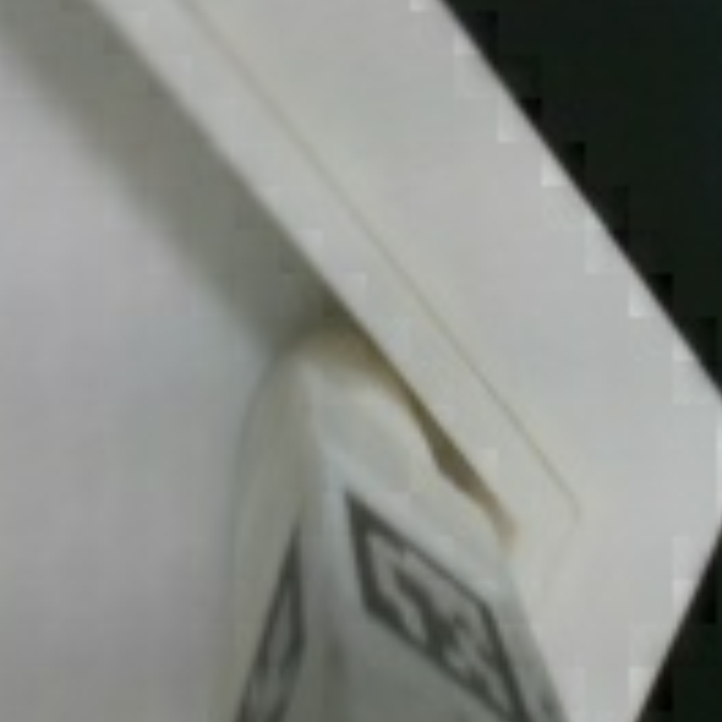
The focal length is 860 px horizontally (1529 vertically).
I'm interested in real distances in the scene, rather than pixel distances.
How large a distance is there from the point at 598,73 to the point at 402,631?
0.286 ft

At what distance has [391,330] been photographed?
0.408 ft

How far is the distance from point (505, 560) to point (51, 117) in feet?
0.27

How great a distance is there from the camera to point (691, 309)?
157 millimetres

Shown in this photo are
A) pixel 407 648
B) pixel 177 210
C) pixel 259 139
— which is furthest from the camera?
pixel 177 210

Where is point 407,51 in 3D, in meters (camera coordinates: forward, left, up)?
(0.119, -0.006, 0.024)

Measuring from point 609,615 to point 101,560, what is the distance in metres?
0.09

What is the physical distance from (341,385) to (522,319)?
1.08 inches

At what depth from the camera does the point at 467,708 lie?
0.08 m

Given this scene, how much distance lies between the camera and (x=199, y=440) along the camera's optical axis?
0.15m

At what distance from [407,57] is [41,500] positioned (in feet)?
0.25

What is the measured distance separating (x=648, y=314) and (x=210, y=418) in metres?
0.07

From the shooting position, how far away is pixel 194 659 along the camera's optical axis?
15.3 cm

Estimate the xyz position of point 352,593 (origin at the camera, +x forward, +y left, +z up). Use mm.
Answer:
(83, 1, -13)

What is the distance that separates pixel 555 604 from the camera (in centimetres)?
13.3

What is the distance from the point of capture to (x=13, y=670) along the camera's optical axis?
0.15 m

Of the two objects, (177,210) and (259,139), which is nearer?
(259,139)

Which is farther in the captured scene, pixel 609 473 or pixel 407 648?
pixel 609 473

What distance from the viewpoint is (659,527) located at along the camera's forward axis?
13.3 cm

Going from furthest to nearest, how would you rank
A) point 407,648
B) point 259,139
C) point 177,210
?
1. point 177,210
2. point 259,139
3. point 407,648

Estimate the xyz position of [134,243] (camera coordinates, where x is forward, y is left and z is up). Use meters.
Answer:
(0.143, 0.037, 0.011)

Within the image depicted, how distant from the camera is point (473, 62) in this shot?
0.12m

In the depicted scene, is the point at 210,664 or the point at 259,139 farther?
the point at 210,664
